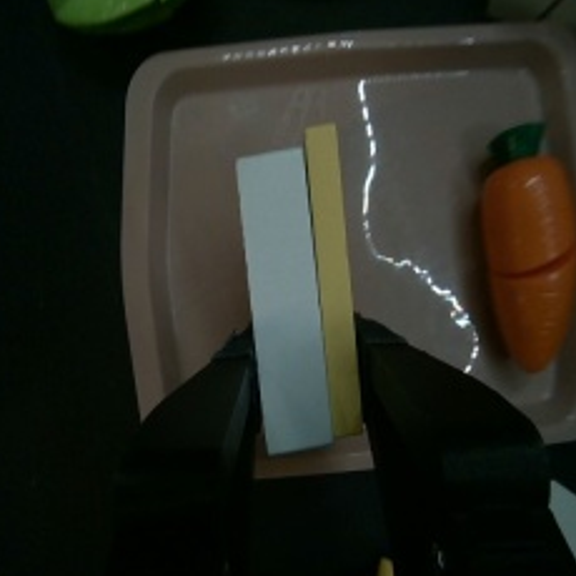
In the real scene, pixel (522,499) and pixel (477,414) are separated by 13 millimetres, point to point.
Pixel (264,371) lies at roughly 118 millimetres from the camera.
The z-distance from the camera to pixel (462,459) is 71 millimetres.
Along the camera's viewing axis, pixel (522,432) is 73 millimetres out.
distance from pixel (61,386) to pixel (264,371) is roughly 136 millimetres
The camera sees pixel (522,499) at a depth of 71 millimetres.
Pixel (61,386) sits 198 millimetres from the camera.
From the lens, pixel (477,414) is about 79 millimetres away.
